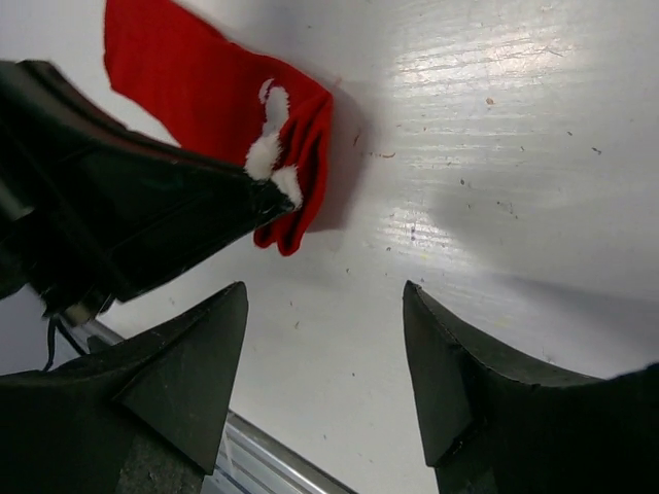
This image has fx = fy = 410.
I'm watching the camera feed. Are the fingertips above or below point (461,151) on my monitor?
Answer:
below
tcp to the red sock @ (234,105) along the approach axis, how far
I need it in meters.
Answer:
0.125 m
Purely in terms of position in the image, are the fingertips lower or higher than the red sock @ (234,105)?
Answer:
lower
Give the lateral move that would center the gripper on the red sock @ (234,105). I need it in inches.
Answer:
left: 2.1 in
